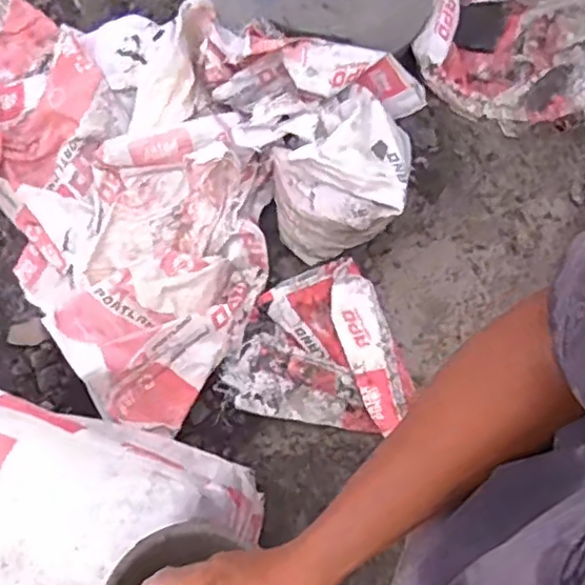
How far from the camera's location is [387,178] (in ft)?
3.801

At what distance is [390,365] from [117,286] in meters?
0.573

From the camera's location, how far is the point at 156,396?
4.277 feet

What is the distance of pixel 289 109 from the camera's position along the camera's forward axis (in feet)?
3.748

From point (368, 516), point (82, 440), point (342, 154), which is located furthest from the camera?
point (342, 154)

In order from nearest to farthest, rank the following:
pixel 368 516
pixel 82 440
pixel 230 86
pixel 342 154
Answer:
pixel 368 516, pixel 82 440, pixel 342 154, pixel 230 86

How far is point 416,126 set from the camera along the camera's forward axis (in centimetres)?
137.0

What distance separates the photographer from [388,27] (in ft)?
3.912

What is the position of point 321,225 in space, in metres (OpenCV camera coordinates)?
(0.058, -0.131, 1.232)

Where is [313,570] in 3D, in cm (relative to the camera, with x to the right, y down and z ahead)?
(1.4, 18.5, 42.7)

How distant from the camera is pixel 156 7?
147.2 centimetres

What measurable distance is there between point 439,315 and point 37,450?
0.827m

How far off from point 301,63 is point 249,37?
0.340ft

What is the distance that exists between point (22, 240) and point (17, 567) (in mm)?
806

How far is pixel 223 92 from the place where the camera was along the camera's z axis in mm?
1312

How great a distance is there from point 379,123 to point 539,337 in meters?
0.876

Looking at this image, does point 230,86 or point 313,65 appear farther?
point 230,86

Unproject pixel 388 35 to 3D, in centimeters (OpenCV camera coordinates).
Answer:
(18.7, -49.6, 120.9)

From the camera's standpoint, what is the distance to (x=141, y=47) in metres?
1.308

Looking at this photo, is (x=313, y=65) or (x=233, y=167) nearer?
(x=313, y=65)

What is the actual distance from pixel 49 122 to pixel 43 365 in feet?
1.671

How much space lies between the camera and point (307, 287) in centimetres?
133.2

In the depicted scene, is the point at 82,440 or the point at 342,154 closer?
the point at 82,440
